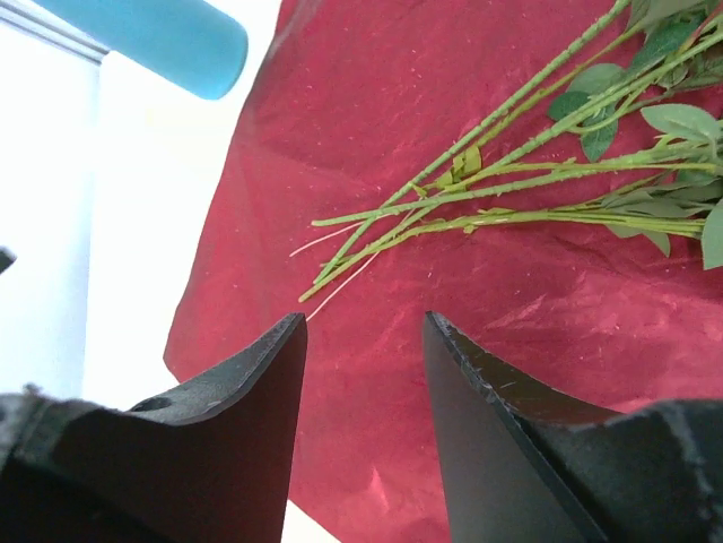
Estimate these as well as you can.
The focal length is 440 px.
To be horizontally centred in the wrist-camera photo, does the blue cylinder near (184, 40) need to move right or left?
right
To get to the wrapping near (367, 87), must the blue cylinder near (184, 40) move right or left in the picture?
right
